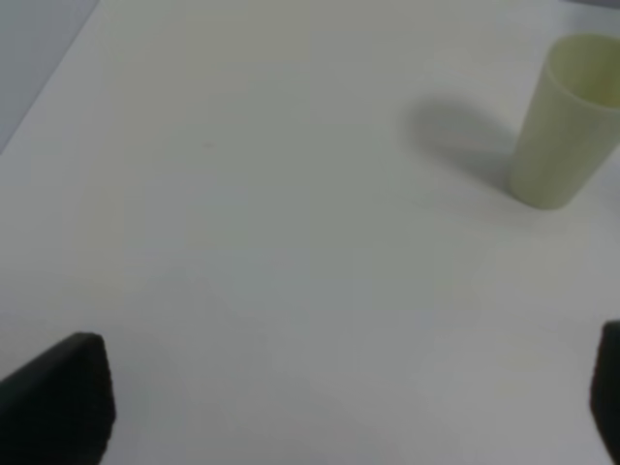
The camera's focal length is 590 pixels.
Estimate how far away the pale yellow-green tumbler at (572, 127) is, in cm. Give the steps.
True span ≈ 12.9 cm
Edges: (544, 210), (605, 35)
Span in the image = sqrt((605 - 544)^2 + (210 - 35)^2) = 185 px
Depth = focal length * true span / span in the image = 590 * 12.9 / 185 = 41.1 cm
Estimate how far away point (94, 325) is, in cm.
37.8
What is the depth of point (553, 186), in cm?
42.9
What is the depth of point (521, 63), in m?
0.581
